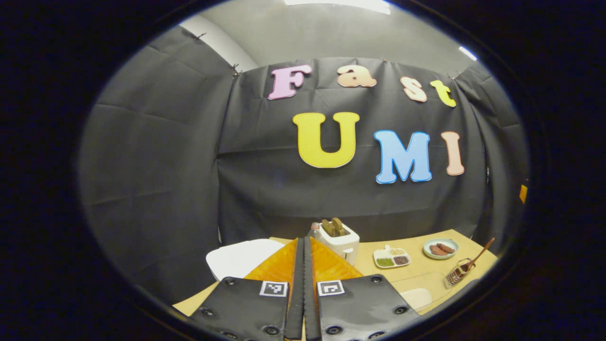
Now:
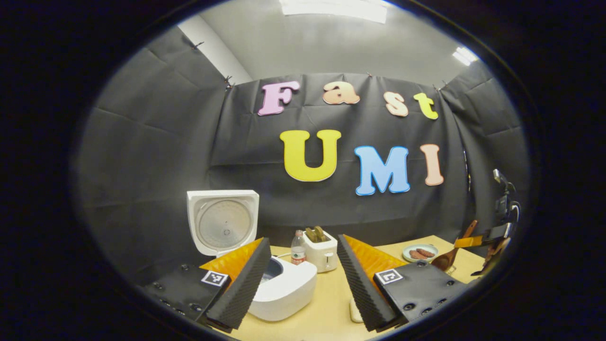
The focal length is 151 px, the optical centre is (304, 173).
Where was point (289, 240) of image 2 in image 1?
[305, 234]
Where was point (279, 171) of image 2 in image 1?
[293, 157]
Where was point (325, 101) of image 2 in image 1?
[340, 84]
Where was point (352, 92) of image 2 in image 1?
[368, 75]
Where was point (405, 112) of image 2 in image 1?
[424, 98]
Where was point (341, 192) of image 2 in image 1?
[360, 180]
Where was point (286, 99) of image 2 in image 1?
[297, 83]
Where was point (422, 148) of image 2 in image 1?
[443, 135]
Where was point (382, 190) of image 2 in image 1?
[404, 178]
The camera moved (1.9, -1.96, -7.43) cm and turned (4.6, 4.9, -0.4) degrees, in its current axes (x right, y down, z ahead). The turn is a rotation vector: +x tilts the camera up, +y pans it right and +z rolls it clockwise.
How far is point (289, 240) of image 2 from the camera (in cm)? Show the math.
Same point in image 1: (305, 234)
Lens distortion: too large to triangulate
Depth by eye ~ 84.6 cm
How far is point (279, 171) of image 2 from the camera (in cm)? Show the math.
Same point in image 1: (293, 157)
Lens distortion: small
Without the rotation = (293, 157) rotated by (-4.6, -4.9, 0.4) degrees = (280, 169)
Parallax in y = 169 - 171 = -2 px, too small to triangulate
Depth by eye ~ 88.8 cm
